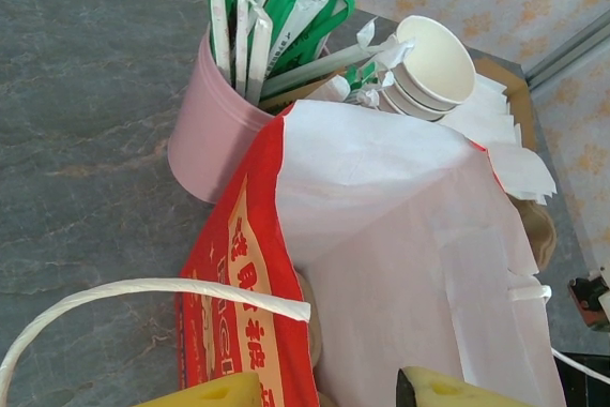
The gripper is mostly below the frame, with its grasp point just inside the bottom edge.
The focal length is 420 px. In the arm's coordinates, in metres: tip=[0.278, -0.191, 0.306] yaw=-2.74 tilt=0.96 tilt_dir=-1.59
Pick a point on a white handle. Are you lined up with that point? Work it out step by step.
White handle: at (298, 311)
Going straight down, the gripper lands at: (145, 403)
Error right in the picture ≈ 0.006 m
Error up in the picture ≈ 0.024 m
Picture right, in the arm's axes = (cos(yaw), sin(yaw)) = (cos(-2.74), sin(-2.74)) = (-0.920, -0.391)
Picture up, in the arm's axes = (-sin(yaw), cos(yaw)) = (0.391, -0.920)
Move = error right × picture right + error up × picture up = 0.006 × (-0.920, -0.391) + 0.024 × (0.391, -0.920) = (0.004, -0.024) m
Goal = tip + move = (0.278, -0.191) + (0.004, -0.024) = (0.282, -0.215) m
Length of the move = √(0.004² + (-0.024)²) = 0.024 m
Lined up (within 0.02 m)? 0.024 ≥ 0.02, so no
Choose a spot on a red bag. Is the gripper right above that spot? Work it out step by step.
Red bag: at (228, 337)
Going straight down, the gripper lands at: (145, 403)
Error right in the picture ≈ 0.004 m
Error up in the picture ≈ 0.024 m
Picture right, in the arm's axes = (cos(yaw), sin(yaw)) = (cos(-2.74), sin(-2.74)) = (-0.920, -0.391)
Picture up, in the arm's axes = (-sin(yaw), cos(yaw)) = (0.391, -0.920)
Move = error right × picture right + error up × picture up = 0.004 × (-0.920, -0.391) + 0.024 × (0.391, -0.920) = (0.006, -0.024) m
Goal = tip + move = (0.278, -0.191) + (0.006, -0.024) = (0.284, -0.215) m
Length of the move = √(0.006² + (-0.024)²) = 0.025 m
Lined up (within 0.02 m)? 0.025 ≥ 0.02, so no
